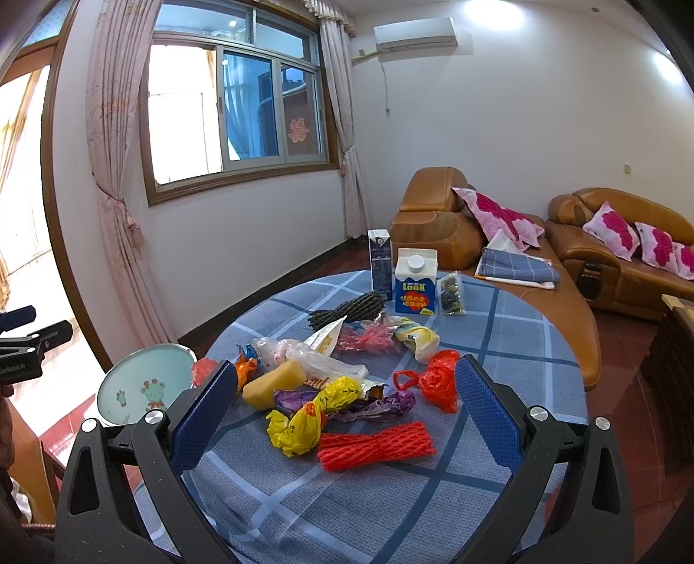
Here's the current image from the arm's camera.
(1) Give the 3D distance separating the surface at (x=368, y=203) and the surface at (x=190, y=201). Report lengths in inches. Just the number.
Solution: 77.3
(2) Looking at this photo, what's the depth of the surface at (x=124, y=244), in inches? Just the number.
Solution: 34.8
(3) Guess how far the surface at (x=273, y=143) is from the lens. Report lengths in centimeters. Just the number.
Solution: 184.0
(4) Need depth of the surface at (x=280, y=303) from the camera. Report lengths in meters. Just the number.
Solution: 0.540
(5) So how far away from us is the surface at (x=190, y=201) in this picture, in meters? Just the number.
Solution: 1.278
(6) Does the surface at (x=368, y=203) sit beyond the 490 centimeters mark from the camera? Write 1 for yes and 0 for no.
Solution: 0
